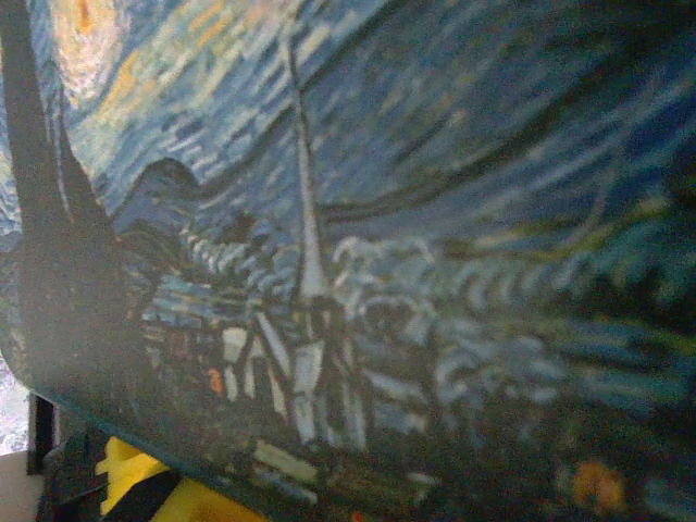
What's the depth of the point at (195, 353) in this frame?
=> 0.059 m.
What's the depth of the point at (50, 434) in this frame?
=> 0.136 m.
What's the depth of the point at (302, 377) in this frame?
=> 0.050 m.
